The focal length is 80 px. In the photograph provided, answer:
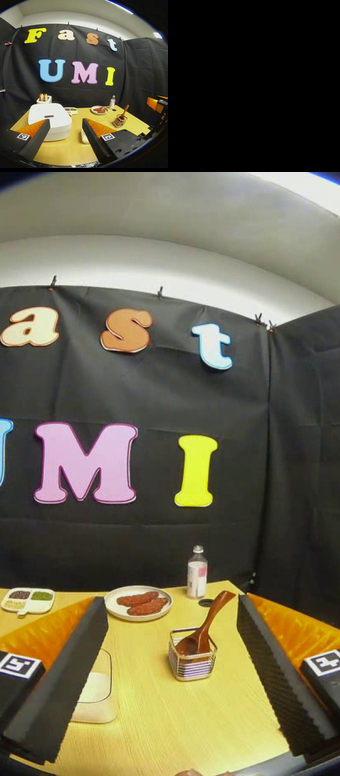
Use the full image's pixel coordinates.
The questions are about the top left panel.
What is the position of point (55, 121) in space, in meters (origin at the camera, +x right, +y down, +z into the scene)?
(-0.127, 0.209, 0.306)

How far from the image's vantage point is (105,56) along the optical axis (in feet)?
3.271

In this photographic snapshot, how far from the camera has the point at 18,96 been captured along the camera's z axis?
2.198 ft

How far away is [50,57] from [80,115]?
0.826 metres

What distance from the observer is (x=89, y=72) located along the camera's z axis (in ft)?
3.132

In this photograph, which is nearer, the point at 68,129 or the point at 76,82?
the point at 68,129

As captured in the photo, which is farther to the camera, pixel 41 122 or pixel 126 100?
pixel 126 100

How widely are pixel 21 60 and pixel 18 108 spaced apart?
0.760m

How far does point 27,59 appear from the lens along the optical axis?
684mm

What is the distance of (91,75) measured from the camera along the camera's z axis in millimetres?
968

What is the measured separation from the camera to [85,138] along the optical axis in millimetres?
352

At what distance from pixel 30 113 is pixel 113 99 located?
87.5 cm

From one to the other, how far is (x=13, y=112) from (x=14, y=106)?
0.349ft

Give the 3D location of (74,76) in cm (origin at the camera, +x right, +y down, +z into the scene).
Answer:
(-11.0, -10.8, 90.2)

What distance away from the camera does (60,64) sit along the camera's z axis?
2.733ft

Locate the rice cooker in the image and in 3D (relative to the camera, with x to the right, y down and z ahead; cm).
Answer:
(58, 120), at (-11.6, 20.8, 32.0)

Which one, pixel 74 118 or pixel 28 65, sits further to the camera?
pixel 28 65

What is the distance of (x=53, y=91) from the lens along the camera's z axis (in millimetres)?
851
